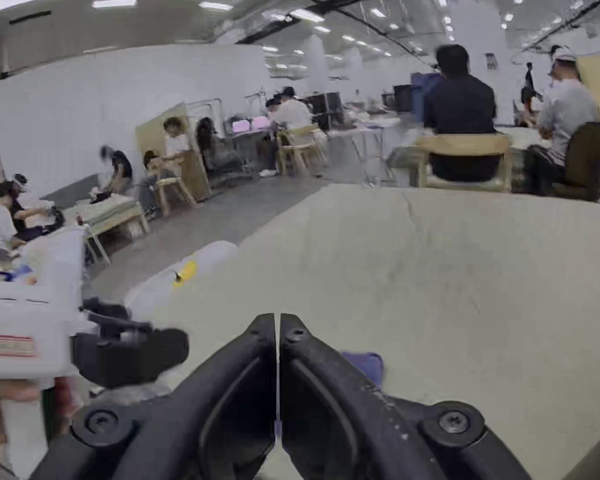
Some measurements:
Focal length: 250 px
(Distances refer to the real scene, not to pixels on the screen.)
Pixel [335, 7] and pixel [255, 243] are 687.2 cm apart.
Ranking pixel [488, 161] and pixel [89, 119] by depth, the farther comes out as pixel [89, 119].
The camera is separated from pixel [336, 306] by 58.1 cm.
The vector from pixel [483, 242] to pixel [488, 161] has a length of 62.6 cm.
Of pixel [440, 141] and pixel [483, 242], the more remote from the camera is pixel [440, 141].
